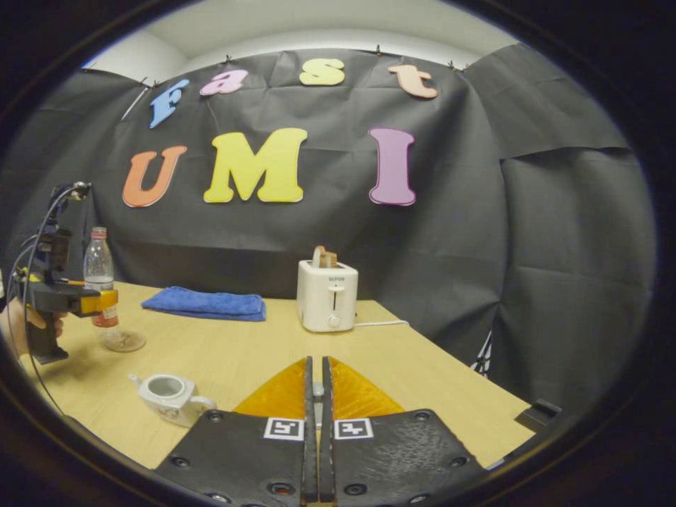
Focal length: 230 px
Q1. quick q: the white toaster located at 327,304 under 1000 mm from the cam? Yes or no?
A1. yes

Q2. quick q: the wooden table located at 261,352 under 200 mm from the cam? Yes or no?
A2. no

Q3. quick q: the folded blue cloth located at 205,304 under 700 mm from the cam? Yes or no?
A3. yes

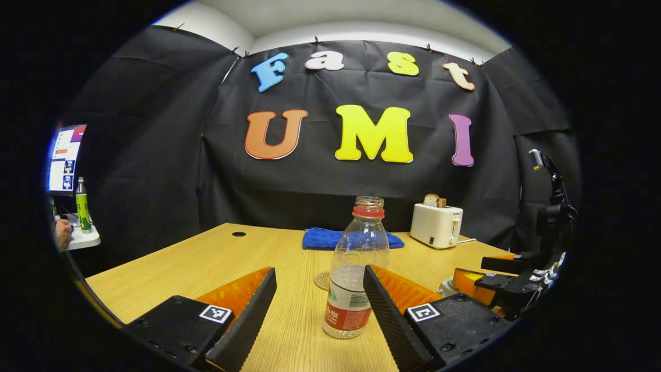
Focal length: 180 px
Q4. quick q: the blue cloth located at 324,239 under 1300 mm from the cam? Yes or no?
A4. yes

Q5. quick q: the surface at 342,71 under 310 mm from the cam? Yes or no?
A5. no

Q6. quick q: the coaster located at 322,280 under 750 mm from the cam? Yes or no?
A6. yes

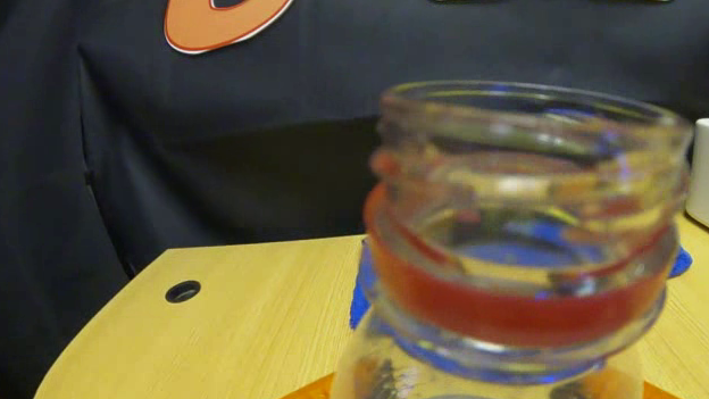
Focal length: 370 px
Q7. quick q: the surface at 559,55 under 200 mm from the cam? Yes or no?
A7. no

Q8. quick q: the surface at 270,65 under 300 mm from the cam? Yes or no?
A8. no

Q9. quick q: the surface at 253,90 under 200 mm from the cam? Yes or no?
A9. no

